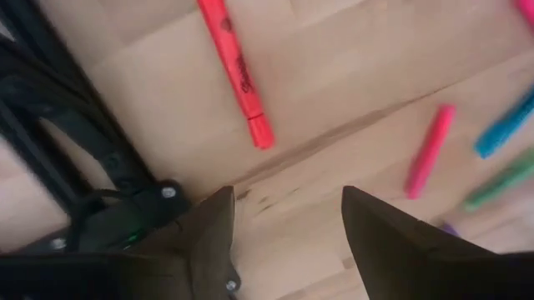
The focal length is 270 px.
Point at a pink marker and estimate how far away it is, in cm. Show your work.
Pixel: (425, 162)
Endpoints: (408, 197), (450, 105)
Span in the image = sqrt((450 - 408)^2 + (197 - 105)^2) = 101 px
True span: about 9.0 cm
Distance from the camera = focal length * true span / span in the image = 270 * 9.0 / 101 = 24.1 cm
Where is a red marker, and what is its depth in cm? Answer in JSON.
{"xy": [225, 29], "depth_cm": 19.5}
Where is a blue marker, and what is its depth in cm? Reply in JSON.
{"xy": [492, 140], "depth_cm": 23.8}
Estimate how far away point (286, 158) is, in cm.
24.0
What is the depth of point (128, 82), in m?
0.211
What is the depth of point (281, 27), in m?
0.205
